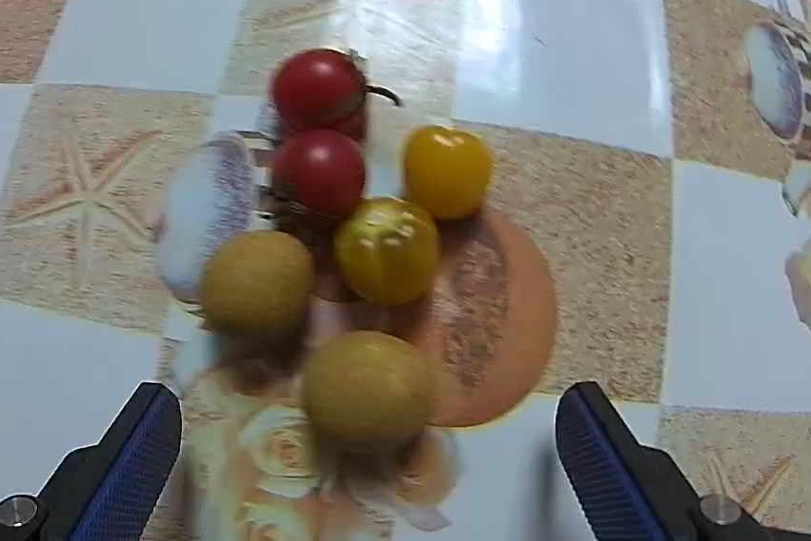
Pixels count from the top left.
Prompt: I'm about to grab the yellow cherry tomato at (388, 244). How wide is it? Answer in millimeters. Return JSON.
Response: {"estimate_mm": 23}

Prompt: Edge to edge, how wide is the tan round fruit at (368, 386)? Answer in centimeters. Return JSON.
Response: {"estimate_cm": 2.8}

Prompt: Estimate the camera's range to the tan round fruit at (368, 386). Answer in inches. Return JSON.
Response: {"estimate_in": 4.5}

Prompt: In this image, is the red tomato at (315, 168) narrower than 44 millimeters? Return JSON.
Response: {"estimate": true}

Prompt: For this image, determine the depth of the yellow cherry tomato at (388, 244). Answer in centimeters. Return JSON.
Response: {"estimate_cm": 12.4}

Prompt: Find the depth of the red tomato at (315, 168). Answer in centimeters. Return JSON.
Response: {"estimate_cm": 12.7}

